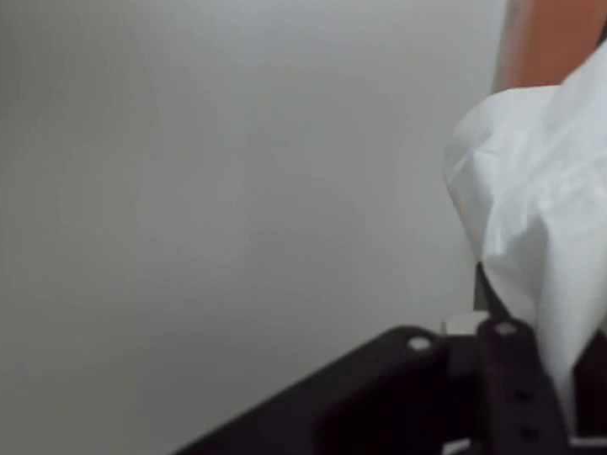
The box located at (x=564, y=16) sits 33.5 cm from the camera.
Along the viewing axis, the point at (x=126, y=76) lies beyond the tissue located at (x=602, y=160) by 39.4 cm.
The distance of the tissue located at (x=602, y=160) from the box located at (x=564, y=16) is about 25.7 cm.
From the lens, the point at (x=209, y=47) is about 49.7 cm away.
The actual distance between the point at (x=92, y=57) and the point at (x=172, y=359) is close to 26.2 cm.
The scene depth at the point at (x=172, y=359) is 57.5 cm.
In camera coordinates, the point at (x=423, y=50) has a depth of 47.4 cm.
